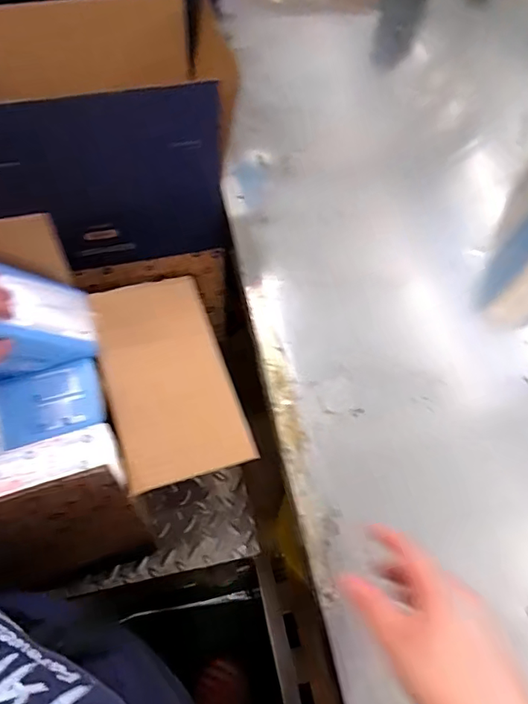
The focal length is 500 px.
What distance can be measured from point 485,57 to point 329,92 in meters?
0.363

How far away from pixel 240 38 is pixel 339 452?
0.958 metres

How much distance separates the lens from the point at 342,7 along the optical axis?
1139 mm

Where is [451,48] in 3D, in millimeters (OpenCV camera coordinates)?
(434, -709, 1226)

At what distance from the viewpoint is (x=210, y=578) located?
107.3cm

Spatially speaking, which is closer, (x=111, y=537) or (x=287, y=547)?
(x=111, y=537)

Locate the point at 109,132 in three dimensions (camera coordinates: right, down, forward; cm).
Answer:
(-17.8, -24.9, 56.2)

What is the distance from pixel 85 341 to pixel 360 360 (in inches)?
12.35

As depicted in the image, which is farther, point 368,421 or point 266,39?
point 266,39

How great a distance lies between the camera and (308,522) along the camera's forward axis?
0.492 metres

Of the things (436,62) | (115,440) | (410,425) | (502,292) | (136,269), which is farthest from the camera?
(436,62)

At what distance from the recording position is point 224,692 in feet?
3.342

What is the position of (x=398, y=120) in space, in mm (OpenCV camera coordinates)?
(350, -609, 1366)

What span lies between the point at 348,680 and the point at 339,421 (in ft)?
0.789

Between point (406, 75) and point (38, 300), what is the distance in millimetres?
1142

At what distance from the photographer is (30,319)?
0.497 meters

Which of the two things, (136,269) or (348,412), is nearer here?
(348,412)

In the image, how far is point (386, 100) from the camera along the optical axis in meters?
1.317

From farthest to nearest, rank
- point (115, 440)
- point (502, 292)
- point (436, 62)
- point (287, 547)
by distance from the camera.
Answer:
point (436, 62)
point (287, 547)
point (502, 292)
point (115, 440)

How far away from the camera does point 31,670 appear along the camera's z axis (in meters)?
0.205

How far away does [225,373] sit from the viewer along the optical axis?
1.856ft

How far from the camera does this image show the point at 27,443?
1.641ft

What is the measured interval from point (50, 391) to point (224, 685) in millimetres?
839
